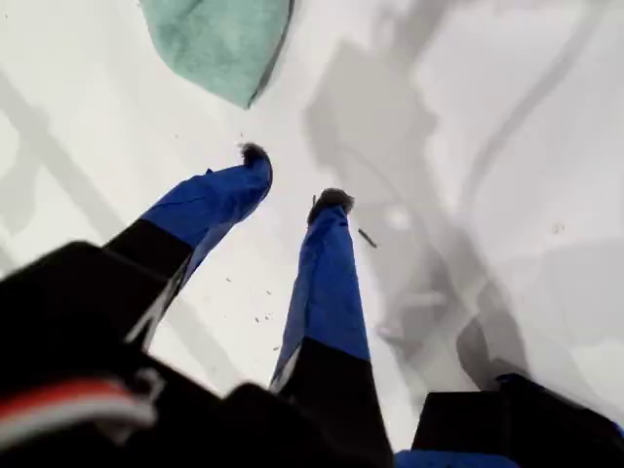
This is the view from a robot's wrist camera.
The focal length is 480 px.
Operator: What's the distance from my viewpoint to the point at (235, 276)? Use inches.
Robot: Roughly 13.9 in.
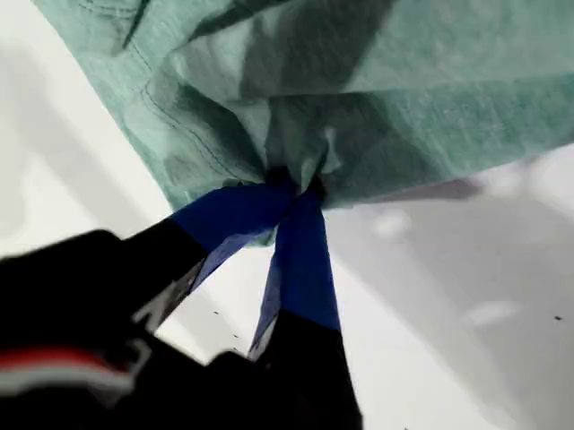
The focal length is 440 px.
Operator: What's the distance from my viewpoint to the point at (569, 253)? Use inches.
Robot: Roughly 5.1 in.
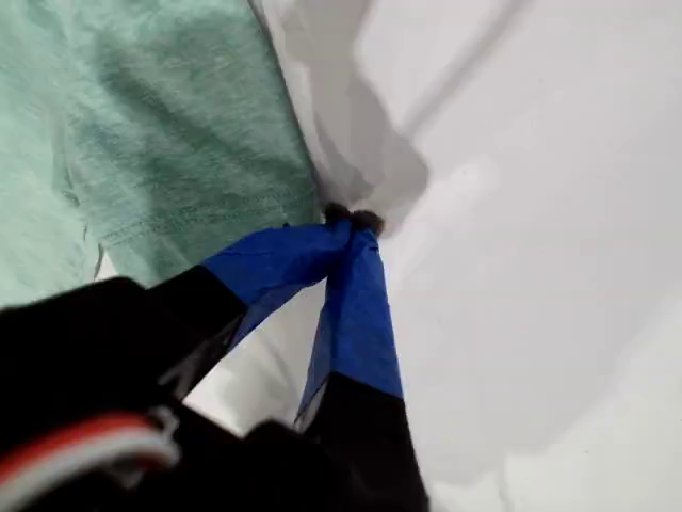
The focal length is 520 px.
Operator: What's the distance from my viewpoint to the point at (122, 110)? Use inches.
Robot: Roughly 6.8 in.
